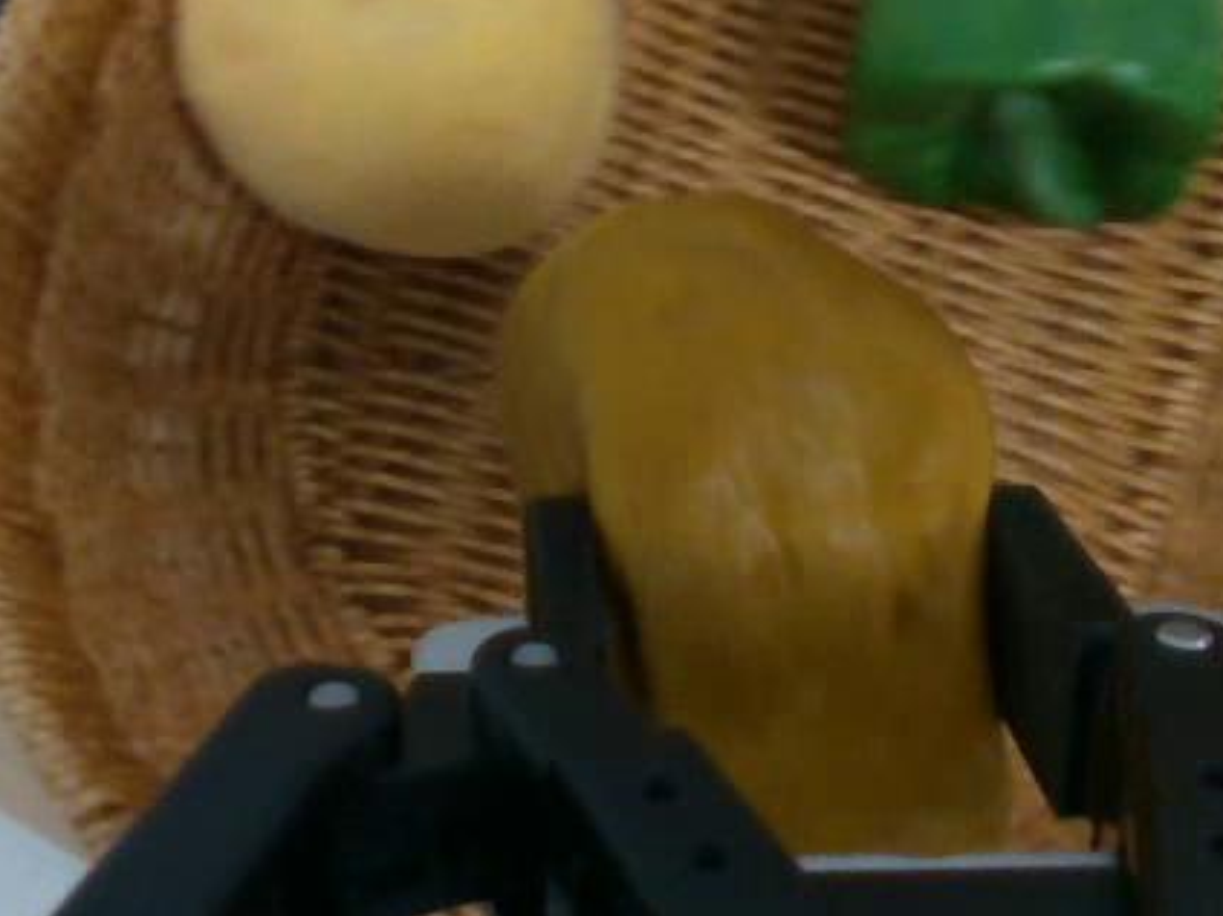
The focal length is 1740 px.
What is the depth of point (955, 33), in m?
0.29
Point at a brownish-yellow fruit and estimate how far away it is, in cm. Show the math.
Location: (782, 492)
Opposite edges: (524, 538), (983, 517)
Span in the image = √((983 - 524)² + (538 - 517)²) = 459 px
Real span ≈ 4.9 cm
Distance = focal length × real span / span in the image = 1740 × 4.9 / 459 = 18.6 cm
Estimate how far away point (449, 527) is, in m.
0.34
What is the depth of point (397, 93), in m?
0.29
